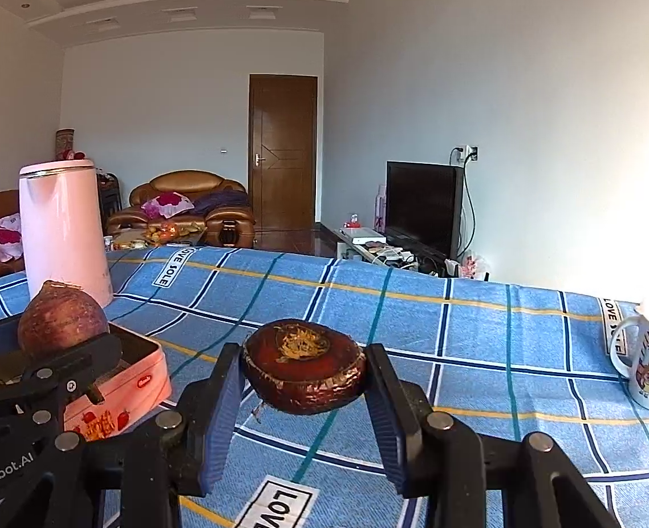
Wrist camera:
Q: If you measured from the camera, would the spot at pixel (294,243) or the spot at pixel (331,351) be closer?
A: the spot at pixel (331,351)
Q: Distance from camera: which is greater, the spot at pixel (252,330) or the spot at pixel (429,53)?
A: the spot at pixel (429,53)
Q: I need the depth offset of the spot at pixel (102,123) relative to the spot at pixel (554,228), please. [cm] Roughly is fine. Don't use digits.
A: two hundred thirty-three centimetres
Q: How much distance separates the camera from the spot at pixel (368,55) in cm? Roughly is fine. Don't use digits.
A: two hundred seventy centimetres
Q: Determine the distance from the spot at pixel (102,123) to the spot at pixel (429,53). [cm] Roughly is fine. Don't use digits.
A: three hundred eighty-two centimetres
